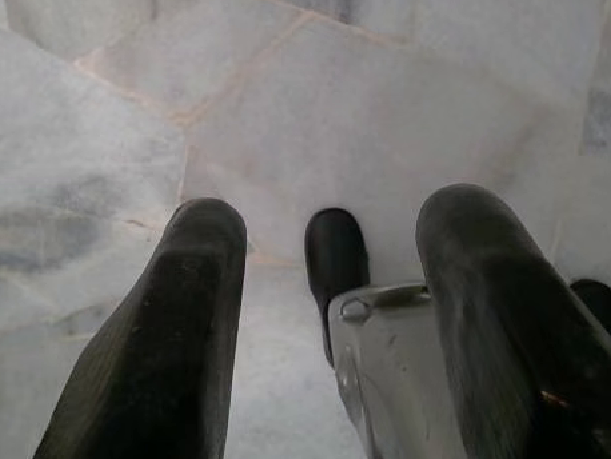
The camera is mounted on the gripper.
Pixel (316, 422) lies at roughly 0.682 m from the camera.
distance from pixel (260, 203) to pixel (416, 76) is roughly 0.244 m
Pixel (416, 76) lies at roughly 0.651 m from the camera.
